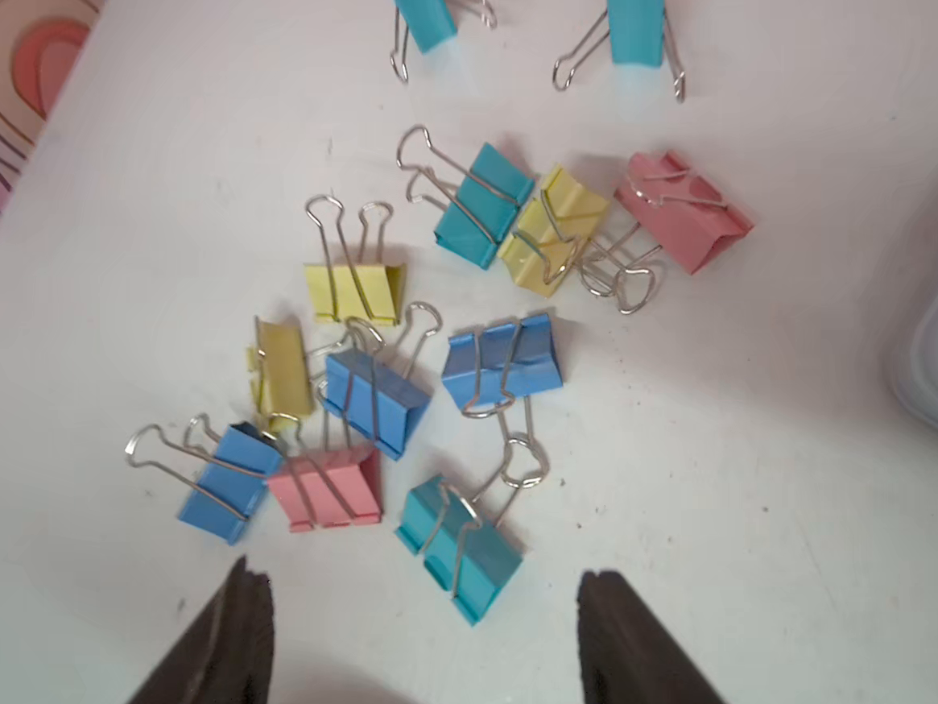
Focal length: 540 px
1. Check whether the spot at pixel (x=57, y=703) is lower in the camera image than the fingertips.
Yes.
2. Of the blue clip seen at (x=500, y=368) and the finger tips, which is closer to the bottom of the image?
The finger tips.
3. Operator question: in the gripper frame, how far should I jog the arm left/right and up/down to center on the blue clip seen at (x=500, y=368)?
Right 1.1 inches and down 1.9 inches.
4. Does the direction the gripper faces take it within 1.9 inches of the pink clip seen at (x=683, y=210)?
No.
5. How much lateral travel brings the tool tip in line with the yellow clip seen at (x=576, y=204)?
Right 2.5 inches.
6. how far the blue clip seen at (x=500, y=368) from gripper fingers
6.1 inches.
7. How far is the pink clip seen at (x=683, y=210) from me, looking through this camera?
9.3 inches.
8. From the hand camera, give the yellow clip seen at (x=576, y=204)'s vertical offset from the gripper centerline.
Up 0.5 inches.
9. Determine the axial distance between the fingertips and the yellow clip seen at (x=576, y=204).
7.0 inches.
